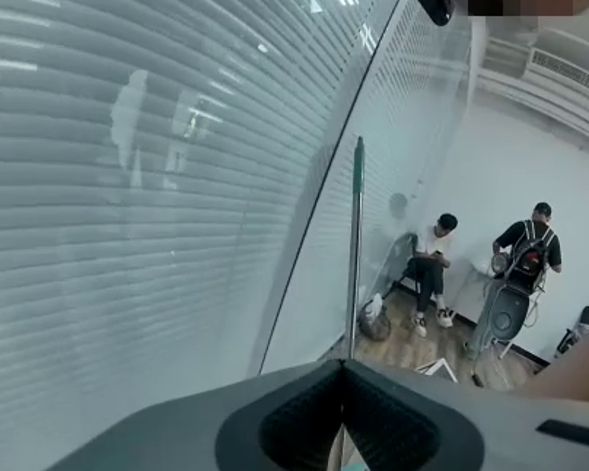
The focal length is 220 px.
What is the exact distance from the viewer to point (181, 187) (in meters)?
0.29

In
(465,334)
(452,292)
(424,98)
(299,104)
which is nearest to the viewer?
(299,104)

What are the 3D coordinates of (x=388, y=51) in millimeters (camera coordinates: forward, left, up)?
(449, -215, 479)

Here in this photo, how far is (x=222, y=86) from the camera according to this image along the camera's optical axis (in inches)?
10.57

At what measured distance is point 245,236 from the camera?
418mm

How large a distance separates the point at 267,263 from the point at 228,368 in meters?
0.31

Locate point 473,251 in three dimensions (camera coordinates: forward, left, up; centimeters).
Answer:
(168.8, -169.7, -12.7)

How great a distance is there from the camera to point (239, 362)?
56.3 cm

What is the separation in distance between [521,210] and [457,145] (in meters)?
0.90

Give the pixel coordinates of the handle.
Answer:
[356,247]

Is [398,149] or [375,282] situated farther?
[375,282]

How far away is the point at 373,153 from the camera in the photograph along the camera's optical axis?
631 mm

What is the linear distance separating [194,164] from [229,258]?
0.18 metres

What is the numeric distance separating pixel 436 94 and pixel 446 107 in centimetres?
31.3

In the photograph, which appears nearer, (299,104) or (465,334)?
(299,104)

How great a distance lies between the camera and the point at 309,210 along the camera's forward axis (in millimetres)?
529

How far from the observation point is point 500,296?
41.12 inches

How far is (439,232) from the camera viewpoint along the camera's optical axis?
63.30 inches
